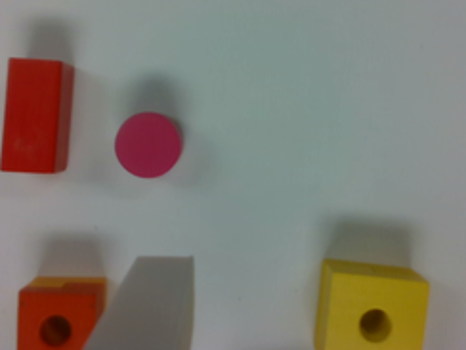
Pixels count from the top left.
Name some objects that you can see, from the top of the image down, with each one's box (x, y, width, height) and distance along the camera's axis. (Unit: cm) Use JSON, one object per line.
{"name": "red rectangular block", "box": [0, 57, 74, 117], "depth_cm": 30.5}
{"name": "yellow block with hole", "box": [315, 260, 115, 90], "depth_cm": 29.3}
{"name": "orange block with hole", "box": [17, 277, 90, 73], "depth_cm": 29.7}

